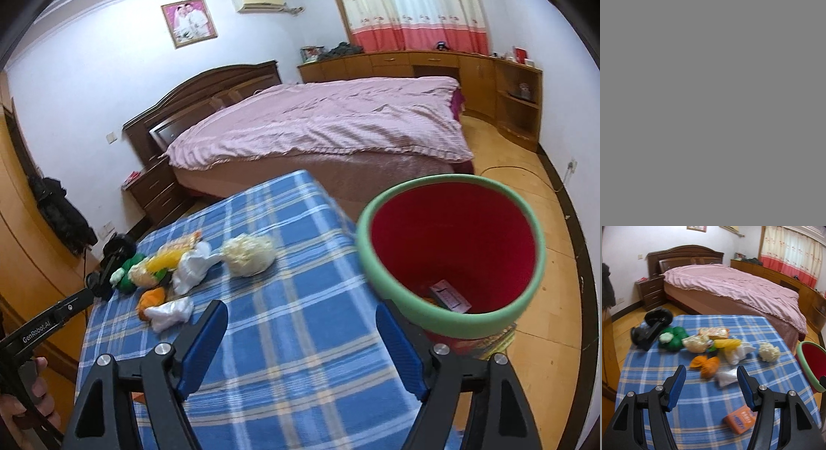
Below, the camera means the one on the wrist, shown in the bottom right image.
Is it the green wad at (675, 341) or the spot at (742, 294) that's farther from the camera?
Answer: The spot at (742, 294)
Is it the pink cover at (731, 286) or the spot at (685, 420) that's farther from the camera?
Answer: The pink cover at (731, 286)
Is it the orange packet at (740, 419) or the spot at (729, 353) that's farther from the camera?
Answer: The spot at (729, 353)
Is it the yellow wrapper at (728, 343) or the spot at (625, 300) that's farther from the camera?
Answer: The spot at (625, 300)
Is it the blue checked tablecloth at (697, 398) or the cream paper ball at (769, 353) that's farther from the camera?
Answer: The cream paper ball
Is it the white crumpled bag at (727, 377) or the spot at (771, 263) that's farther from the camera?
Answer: The spot at (771, 263)
